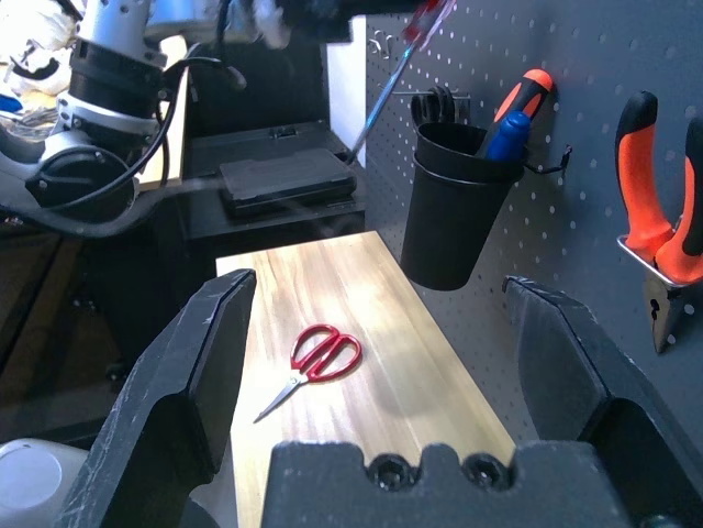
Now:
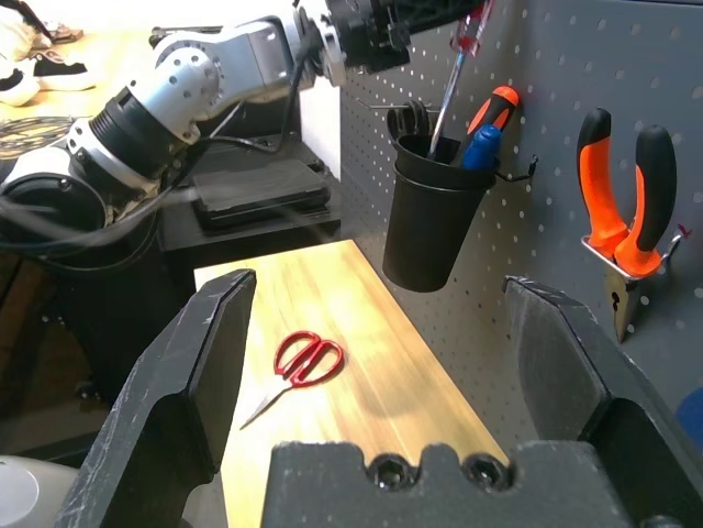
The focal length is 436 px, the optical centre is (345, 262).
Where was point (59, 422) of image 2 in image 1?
[90, 403]
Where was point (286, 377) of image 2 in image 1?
[302, 371]
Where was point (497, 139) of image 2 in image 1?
[525, 127]
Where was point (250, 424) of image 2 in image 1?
[265, 417]
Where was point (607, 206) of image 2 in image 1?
[649, 203]
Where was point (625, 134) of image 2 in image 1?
[673, 122]
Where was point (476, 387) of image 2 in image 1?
[498, 390]
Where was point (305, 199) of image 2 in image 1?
[331, 189]
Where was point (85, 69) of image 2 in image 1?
hidden
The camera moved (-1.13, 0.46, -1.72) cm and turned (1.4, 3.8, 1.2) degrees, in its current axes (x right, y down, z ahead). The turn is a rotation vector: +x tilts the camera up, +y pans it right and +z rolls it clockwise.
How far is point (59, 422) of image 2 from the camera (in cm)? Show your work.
In image 1: (90, 403)
Lens distortion: small
With the camera's turn undone = (90, 403) rotated by (-1.4, -3.8, -1.2) degrees = (50, 427)
Parallax in x = 50 - 59 = -9 px, too small to triangulate
Depth ≈ 115.9 cm
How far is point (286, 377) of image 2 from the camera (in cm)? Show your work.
In image 1: (302, 371)
Lens distortion: small
With the camera's turn undone = (302, 371) rotated by (-1.4, -3.8, -1.2) degrees = (275, 385)
Parallax in x = 275 - 286 = -11 px
Pixels from centre = 275 - 345 = -70 px
Depth = (focal length · move right - pixels from centre · move ahead) / parallax = (436 · (-1.13) - (-70) · (-1.72)) / (-11) = (-492.68 - 120.4) / (-11) = -613.08 / (-11) = 55.7 cm
